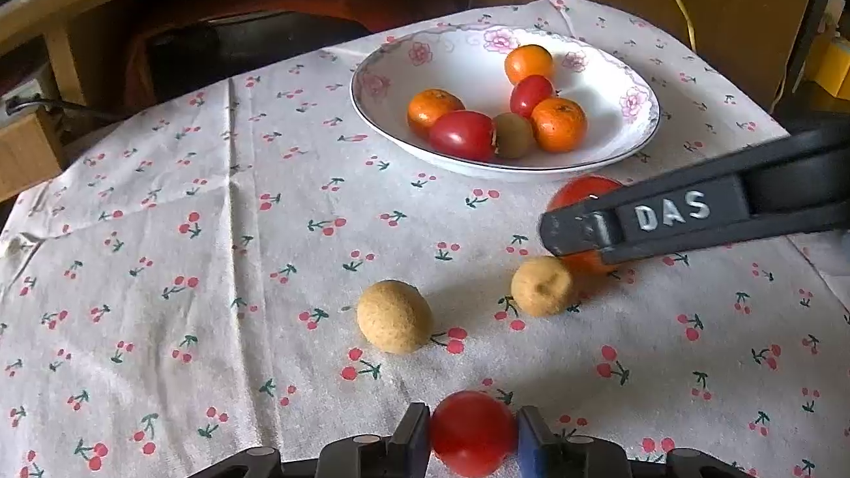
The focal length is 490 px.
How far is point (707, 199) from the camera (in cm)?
12.4
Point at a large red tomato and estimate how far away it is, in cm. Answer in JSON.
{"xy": [470, 426], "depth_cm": 13.9}
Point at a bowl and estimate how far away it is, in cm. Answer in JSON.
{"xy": [456, 59], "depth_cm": 31.6}
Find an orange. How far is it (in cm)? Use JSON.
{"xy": [528, 59], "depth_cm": 28.8}
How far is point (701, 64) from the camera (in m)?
0.369
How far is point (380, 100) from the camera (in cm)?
27.1
